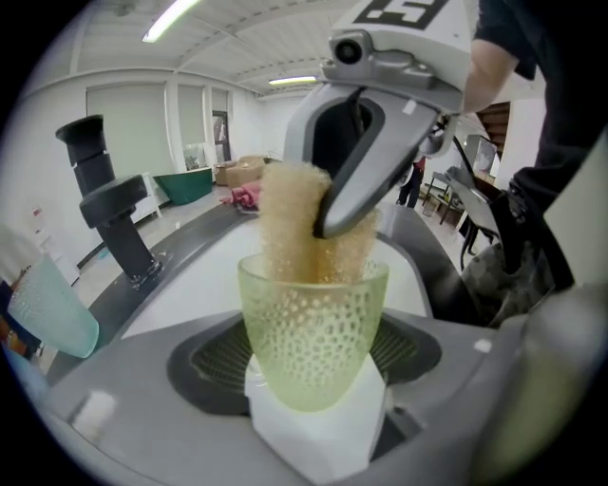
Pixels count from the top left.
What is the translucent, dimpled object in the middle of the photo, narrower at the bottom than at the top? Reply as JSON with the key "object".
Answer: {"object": "cup"}
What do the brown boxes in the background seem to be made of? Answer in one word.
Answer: Cardboard
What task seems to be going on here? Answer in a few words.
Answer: Handling a tan porous item at a cup
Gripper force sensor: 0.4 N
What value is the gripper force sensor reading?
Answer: The gripper force sensor reads 0.4 N.
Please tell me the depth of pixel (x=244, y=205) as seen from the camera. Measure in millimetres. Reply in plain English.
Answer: Looking through the camera, pixel (x=244, y=205) is about 288 millimetres away.
